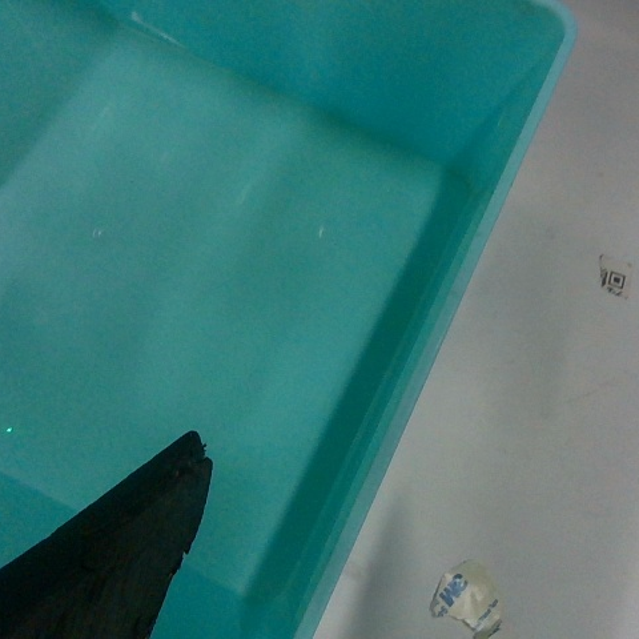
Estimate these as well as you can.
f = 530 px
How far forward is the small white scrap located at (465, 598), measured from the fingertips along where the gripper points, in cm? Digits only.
5.5

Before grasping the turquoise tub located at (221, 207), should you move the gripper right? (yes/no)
No

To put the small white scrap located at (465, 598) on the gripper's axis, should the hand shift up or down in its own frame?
down

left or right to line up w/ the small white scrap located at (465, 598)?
right

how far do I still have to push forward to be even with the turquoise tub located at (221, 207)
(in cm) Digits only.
18.1

